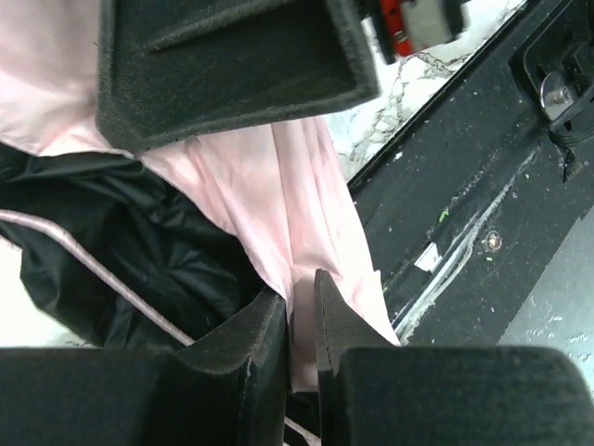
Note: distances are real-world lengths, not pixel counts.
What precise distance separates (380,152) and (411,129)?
22mm

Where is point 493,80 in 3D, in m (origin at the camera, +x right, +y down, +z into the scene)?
(0.111, -0.081, 0.220)

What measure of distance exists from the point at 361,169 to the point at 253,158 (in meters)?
0.07

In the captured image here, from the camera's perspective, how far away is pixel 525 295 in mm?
228

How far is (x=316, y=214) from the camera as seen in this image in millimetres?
147

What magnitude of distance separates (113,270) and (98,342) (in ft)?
0.08

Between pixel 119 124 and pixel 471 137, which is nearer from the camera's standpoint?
pixel 119 124

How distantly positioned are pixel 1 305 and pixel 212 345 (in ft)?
0.30

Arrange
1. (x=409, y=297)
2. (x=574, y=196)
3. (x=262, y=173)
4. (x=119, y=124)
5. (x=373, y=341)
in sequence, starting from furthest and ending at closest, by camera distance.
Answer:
(x=574, y=196), (x=409, y=297), (x=262, y=173), (x=119, y=124), (x=373, y=341)

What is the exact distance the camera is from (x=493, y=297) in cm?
21.7

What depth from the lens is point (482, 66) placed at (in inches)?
8.55

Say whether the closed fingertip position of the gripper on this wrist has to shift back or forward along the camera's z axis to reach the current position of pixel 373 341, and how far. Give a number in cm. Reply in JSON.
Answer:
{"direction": "back", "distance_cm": 6.8}

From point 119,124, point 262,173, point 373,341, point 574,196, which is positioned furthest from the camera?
point 574,196

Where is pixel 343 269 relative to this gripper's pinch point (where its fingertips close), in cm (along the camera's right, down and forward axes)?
(1.5, -0.3, 0.3)

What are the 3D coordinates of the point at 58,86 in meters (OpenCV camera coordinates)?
(-0.073, -0.042, 0.128)

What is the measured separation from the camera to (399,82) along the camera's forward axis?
7.64 inches

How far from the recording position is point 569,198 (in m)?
0.24

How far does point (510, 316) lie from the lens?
22.3 cm

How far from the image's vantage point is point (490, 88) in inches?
8.65

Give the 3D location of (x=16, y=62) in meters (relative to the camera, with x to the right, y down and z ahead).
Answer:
(-0.083, -0.047, 0.124)

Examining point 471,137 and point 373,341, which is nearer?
point 373,341

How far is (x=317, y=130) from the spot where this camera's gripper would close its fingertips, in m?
0.06

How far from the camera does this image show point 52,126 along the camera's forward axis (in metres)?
0.13

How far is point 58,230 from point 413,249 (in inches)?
5.91

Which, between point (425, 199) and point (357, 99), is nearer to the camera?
point (357, 99)

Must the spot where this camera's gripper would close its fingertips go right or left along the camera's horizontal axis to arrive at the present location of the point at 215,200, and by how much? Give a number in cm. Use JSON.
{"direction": "left", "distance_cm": 2.9}
